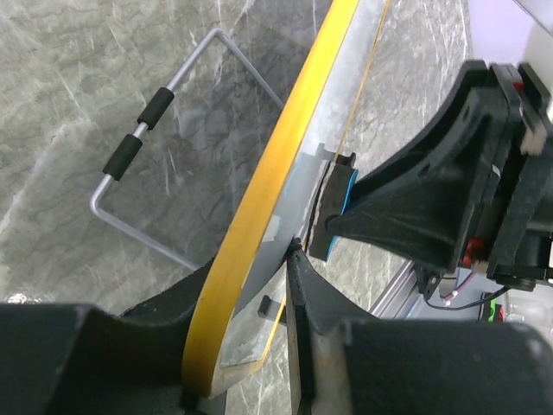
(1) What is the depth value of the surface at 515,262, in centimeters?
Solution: 17.6cm
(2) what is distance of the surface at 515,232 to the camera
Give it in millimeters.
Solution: 160mm
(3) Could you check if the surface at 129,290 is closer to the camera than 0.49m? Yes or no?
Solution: yes
